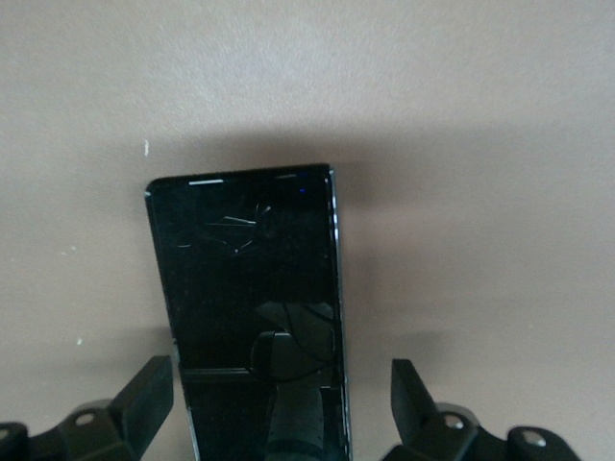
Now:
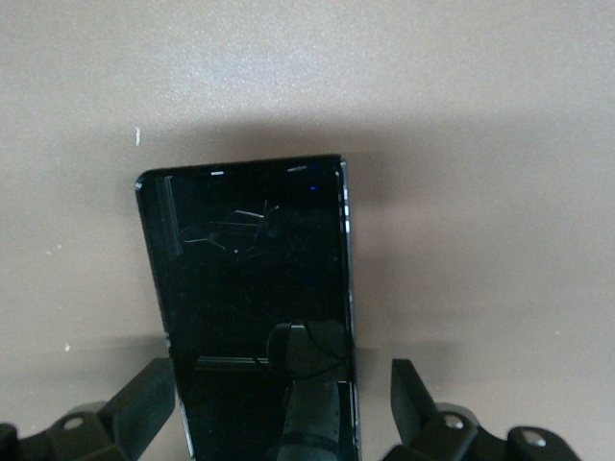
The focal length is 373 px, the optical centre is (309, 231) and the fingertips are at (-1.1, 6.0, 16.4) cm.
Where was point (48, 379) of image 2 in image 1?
[61, 371]
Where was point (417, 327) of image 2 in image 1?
[403, 320]
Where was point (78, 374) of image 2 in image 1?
[89, 366]
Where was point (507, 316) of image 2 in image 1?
[492, 309]
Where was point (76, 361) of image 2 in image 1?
[87, 354]
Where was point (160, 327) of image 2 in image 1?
[166, 322]
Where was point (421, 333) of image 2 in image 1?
[407, 326]
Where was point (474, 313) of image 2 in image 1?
[459, 307]
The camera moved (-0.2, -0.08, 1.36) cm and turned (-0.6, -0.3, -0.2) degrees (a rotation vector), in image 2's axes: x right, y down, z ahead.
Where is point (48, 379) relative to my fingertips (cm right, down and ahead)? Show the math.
In image 1: (61, 371)
Lens distortion: small
Corrected for the turn = (61, 371) rotated by (0.6, 0.3, 0.2) degrees = (64, 365)
Disparity in x = 64 - 48 = 16 px
Pixels from centre = 64 - 309 = -245 px
Depth = (focal length * move right - pixels from centre * move ahead) / disparity = (373 * (-0.2) - (-245) * 1.36) / 16 = (-74.6 - (-333.2)) / 16 = 258.6 / 16 = 16.2 cm
Right of the camera ~ -11.5 cm
Down from the camera ~ 6.5 cm
From the fingertips = (right, down, depth) - fingertips = (-11.5, 6.5, 16.2) - (-1.1, 6.0, 16.4) = (-10.4, 0.5, -0.2) cm
If I closed now, would that point be between the fingertips? no
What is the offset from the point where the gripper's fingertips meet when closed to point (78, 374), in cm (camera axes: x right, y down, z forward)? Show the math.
In image 1: (89, 366)
Lens distortion: small
Corrected for the turn = (89, 366) rotated by (0.6, 0.3, 0.2) degrees = (92, 360)
Disparity in x = 92 - 78 = 14 px
Pixels from centre = 92 - 309 = -217 px
Depth = (focal length * move right - pixels from centre * move ahead) / disparity = (373 * (-0.2) - (-217) * 1.36) / 14 = (-74.6 - (-295.12)) / 14 = 220.52 / 14 = 15.8 cm
Right of the camera ~ -10.0 cm
Down from the camera ~ 6.1 cm
From the fingertips = (right, down, depth) - fingertips = (-10.0, 6.1, 15.8) - (-1.1, 6.0, 16.4) = (-8.9, 0.1, -0.6) cm
If I closed now, would that point be between the fingertips? no
